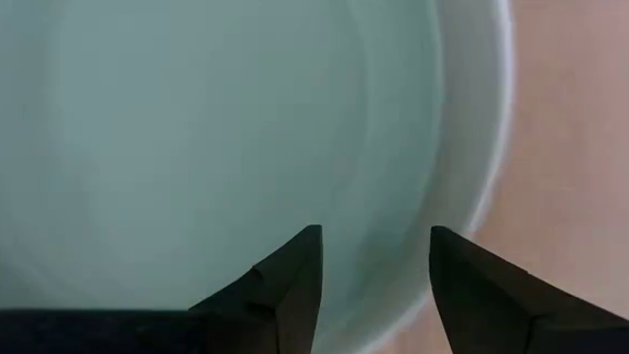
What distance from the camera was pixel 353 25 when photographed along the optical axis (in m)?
0.133

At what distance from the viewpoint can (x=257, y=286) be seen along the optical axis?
68mm

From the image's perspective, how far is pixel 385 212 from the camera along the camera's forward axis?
0.442 feet

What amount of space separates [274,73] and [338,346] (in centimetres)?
10.6

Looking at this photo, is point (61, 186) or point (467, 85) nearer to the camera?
point (467, 85)

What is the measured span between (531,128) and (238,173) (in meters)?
0.112

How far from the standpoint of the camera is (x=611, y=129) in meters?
0.119

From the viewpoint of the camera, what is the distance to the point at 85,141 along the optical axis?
0.156 m

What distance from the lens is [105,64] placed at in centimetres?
15.3

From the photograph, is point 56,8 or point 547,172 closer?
point 547,172

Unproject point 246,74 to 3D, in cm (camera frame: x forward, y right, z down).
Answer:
(14.2, -2.6, -4.0)

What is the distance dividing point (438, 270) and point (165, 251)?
11.2cm

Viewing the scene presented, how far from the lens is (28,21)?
15.7cm

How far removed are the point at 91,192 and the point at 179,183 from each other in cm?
4.0

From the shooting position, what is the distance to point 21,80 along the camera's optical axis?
0.519ft

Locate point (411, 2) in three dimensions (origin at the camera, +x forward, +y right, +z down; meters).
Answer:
(0.127, 0.035, -0.063)

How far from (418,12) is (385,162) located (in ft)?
0.182

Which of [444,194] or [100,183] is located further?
[100,183]

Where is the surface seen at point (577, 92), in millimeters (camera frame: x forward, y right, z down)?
(121, 93, -30)

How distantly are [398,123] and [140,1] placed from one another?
116 mm

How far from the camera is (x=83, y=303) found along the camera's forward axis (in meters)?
0.155
